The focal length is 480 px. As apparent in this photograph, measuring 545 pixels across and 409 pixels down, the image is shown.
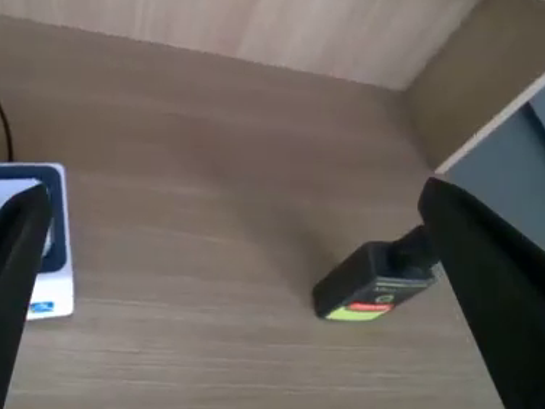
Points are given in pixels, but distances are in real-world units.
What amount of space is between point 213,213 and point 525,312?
16.19 inches

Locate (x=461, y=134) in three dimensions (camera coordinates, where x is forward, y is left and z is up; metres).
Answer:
(0.626, -0.227, 0.086)

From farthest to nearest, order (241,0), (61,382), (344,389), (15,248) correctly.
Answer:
(241,0) > (344,389) > (61,382) > (15,248)

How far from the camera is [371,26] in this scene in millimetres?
625

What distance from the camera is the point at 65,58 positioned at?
0.532 m

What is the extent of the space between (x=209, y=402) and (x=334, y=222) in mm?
248

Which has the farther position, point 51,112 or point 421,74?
point 421,74

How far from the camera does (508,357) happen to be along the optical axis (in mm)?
94

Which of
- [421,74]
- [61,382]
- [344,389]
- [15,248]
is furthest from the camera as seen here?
[421,74]

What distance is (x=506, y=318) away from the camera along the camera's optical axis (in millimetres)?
94

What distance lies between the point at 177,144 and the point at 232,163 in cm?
6.6

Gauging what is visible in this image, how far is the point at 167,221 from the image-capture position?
0.460 m

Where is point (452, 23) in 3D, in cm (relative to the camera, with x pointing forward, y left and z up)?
(64.3, -22.1, 22.6)

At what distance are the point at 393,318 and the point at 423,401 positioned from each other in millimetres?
81

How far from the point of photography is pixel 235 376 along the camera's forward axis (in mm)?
399

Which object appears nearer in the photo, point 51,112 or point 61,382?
point 61,382

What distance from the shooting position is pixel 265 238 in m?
0.494

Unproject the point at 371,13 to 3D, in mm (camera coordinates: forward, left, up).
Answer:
(608, -117, 232)

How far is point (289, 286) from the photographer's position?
471 millimetres

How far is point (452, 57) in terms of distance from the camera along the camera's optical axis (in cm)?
65.0

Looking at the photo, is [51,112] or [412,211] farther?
[412,211]

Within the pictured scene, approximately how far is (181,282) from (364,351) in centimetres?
18.7
